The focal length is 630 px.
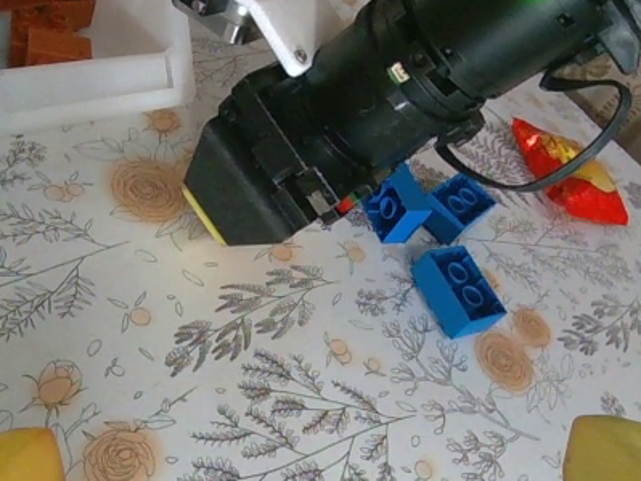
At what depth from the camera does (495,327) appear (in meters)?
0.38

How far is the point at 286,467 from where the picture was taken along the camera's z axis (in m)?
0.27

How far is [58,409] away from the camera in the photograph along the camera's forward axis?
0.786 feet

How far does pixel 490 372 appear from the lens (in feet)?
1.16

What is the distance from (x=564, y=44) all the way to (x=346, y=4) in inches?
15.32

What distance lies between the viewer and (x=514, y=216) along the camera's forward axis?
0.46 meters

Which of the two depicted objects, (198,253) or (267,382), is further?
(198,253)

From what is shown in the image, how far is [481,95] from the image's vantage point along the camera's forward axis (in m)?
0.23

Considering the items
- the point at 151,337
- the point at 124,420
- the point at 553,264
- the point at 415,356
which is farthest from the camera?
the point at 553,264

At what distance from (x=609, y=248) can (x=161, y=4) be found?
37.4 cm

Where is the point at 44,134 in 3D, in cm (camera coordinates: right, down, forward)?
(-14.4, -5.5, 31.8)

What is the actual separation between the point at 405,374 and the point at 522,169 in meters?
0.25

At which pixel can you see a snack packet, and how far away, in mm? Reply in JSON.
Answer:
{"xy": [593, 201], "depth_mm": 483}

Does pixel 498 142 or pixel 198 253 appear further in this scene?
pixel 498 142

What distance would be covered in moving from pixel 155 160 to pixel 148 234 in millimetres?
53

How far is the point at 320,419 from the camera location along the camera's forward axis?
0.29 metres

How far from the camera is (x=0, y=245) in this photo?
0.27m

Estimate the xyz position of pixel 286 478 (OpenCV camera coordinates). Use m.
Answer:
(-0.014, 0.099, 0.264)
